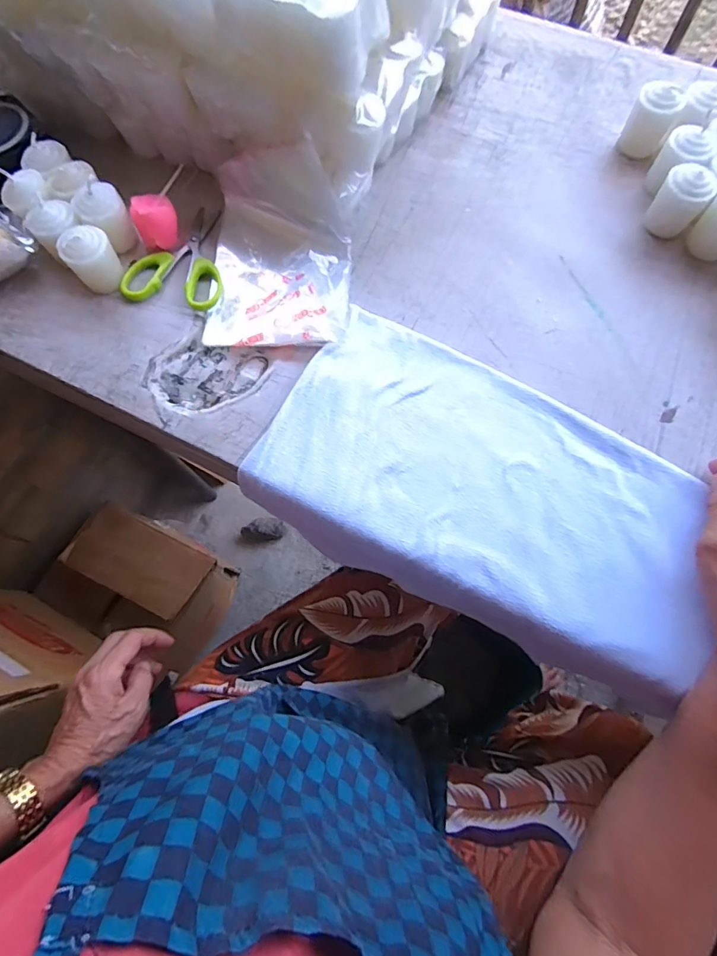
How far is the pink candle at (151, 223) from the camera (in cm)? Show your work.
Edges: (153, 194), (153, 252)
Actual size parallel to the image plane ~ 4.9 cm
Size in pixels = 252 - 194 = 58 px
Focal length ~ 460 px
Depth = focal length * actual size / size in pixels = 460 * 4.9 / 58 = 38.9 cm
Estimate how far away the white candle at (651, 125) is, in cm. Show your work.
Edges: (670, 82), (632, 160)
Actual size parallel to the image plane ~ 7.6 cm
Size in pixels = sqrt((670 - 632)**2 + (160 - 82)**2) = 87 px
Depth = focal length * actual size / size in pixels = 460 * 7.6 / 87 = 40.2 cm
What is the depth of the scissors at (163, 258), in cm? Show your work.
Edges: (118, 286), (222, 285)
Actual size parallel to the image plane ~ 9.0 cm
Size in pixels = sqrt((222 - 118)**2 + (286 - 285)**2) = 104 px
Depth = focal length * actual size / size in pixels = 460 * 9.0 / 104 = 39.8 cm
